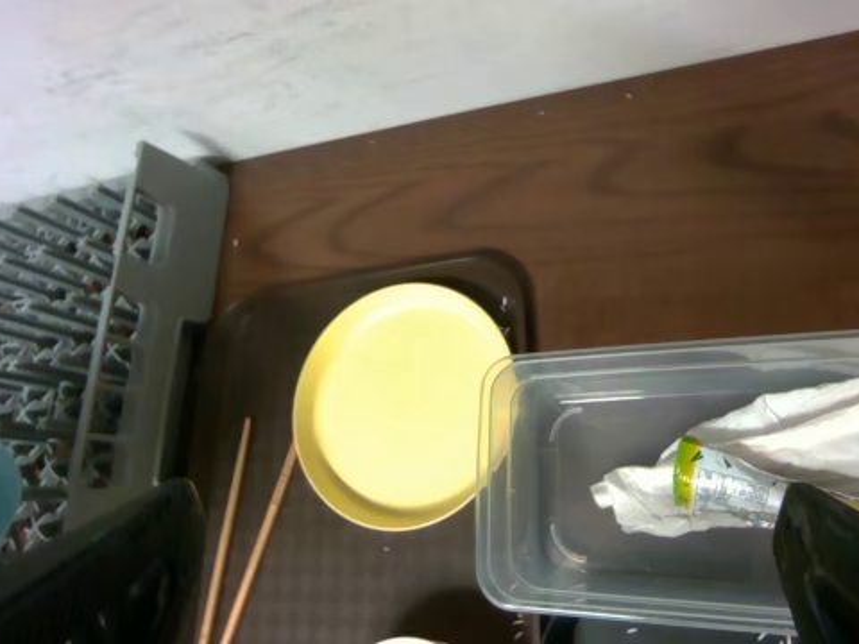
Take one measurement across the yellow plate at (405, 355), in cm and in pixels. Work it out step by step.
Actual size ≈ 18.6 cm
Opposite edges: (364, 524), (424, 285)
Size in the image = √((424 − 364)² + (524 − 285)²) = 246 px
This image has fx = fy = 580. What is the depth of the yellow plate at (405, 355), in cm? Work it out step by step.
Depth = focal length × actual size / size in the image = 580 × 18.6 / 246 = 43.9 cm
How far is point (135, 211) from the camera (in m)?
0.498
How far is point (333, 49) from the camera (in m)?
0.455
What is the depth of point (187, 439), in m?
0.513
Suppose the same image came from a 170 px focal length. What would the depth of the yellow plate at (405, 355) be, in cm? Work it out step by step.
Depth = focal length × actual size / size in the image = 170 × 18.6 / 246 = 12.9 cm
